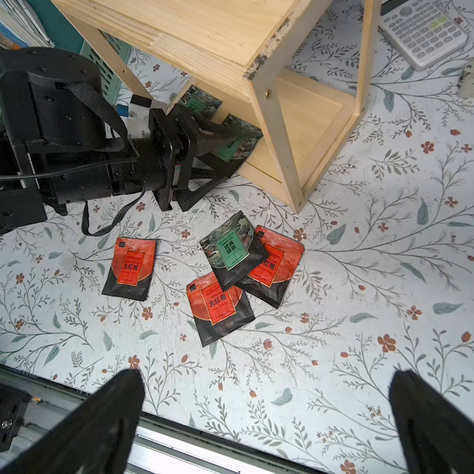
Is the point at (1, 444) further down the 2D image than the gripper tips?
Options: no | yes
yes
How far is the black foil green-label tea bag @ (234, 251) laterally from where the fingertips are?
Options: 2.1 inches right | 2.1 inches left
2.1 inches left
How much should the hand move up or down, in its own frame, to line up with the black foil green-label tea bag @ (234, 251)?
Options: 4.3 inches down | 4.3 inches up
4.3 inches down
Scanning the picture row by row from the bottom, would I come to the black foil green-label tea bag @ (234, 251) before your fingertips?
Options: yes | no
no
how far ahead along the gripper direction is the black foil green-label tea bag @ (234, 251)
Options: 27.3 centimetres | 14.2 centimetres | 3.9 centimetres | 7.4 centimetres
27.3 centimetres
